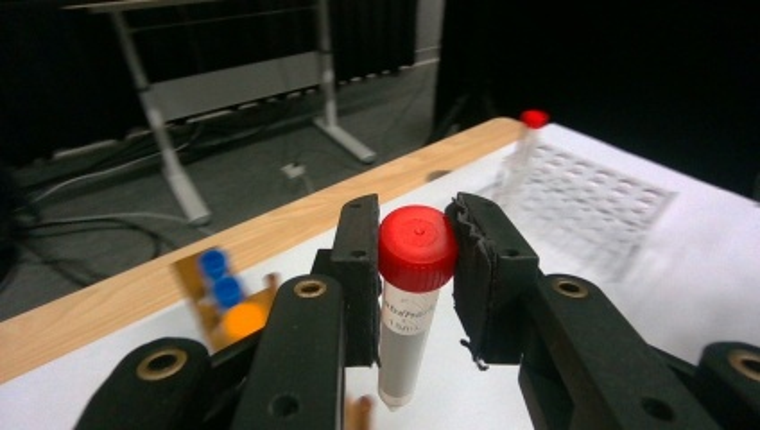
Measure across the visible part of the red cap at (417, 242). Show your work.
Real size ≈ 1.9 cm
Edges: (417, 206), (417, 291)
Size in pixels = 291 - 206 = 85 px
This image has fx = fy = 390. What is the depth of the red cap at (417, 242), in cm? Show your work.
Distance from the camera = focal length · real size / size in pixels = 390 · 1.9 / 85 = 8.7 cm
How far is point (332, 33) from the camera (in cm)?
219.6
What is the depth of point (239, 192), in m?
1.554
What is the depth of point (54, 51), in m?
1.567
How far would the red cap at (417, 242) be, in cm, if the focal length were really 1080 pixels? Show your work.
Distance from the camera = focal length · real size / size in pixels = 1080 · 1.9 / 85 = 24.1 cm
